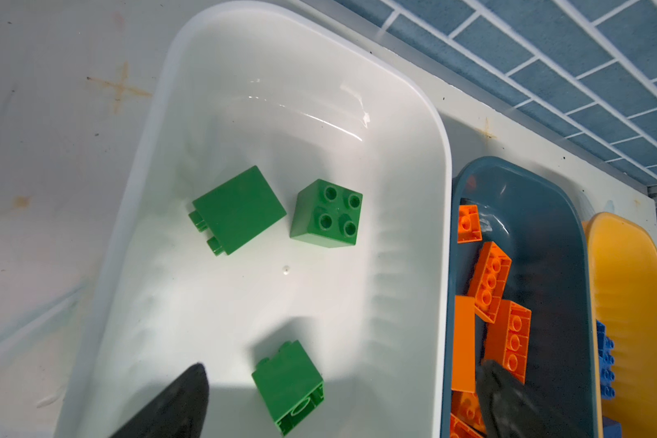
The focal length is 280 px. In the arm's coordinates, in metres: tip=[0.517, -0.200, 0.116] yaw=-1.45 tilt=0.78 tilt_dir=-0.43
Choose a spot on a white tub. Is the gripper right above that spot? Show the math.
White tub: at (443, 201)
Spot straight below the gripper: (269, 323)
Error right in the picture ~ 0.091 m
Error up in the picture ~ 0.071 m
Picture right, in the arm's axes = (cos(yaw), sin(yaw)) = (cos(-1.45), sin(-1.45)) = (0.121, -0.993)
Picture up, in the arm's axes = (-sin(yaw), cos(yaw)) = (0.993, 0.121)
Move = error right * picture right + error up * picture up = 0.091 * (0.121, -0.993) + 0.071 * (0.993, 0.121) = (0.082, -0.082) m
Goal = tip + move = (0.517, -0.200) + (0.082, -0.082) = (0.599, -0.282) m
Distance to move = sqrt(0.082**2 + (-0.082)**2) = 0.116 m
Lined up (within 0.02 m)? 0.116 >= 0.02, so no
